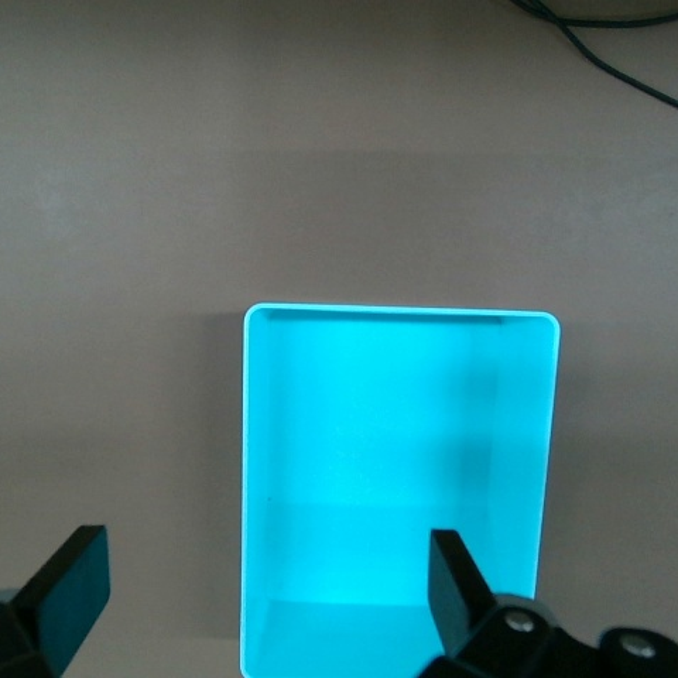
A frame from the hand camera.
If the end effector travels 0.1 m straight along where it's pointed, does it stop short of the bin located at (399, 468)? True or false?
true
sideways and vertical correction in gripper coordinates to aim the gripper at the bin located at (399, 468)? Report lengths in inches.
4.0 right and 4.2 down
